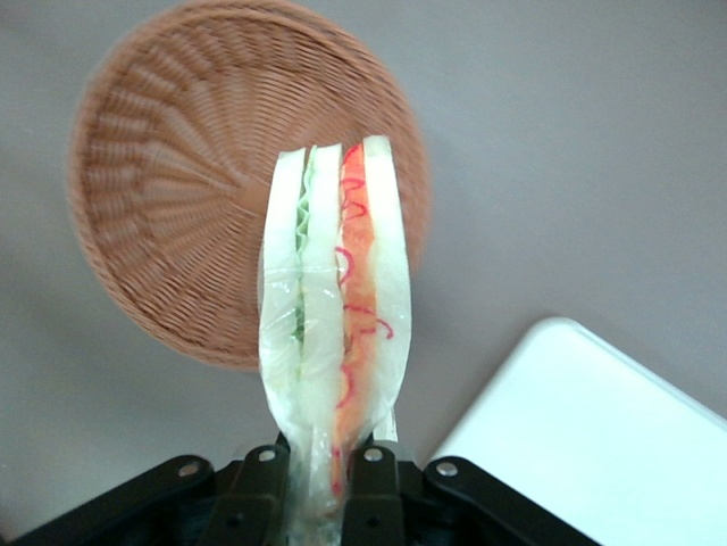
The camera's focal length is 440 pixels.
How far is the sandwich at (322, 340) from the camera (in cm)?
13.2
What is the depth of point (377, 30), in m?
0.37
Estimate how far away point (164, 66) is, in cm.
34.8
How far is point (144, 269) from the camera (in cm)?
39.3
